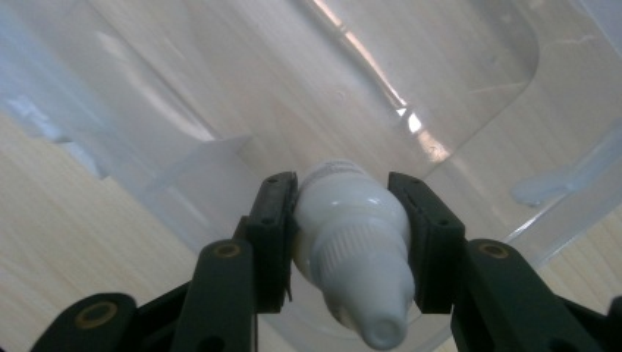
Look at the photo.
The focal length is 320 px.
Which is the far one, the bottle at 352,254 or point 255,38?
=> point 255,38
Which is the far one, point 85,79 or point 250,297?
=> point 85,79
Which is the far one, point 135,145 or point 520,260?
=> point 135,145
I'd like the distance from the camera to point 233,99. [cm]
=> about 19.2 centimeters
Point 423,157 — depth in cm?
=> about 20.2 centimeters
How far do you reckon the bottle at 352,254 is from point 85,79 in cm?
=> about 20.1 centimeters
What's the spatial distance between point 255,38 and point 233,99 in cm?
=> about 3.7 centimeters
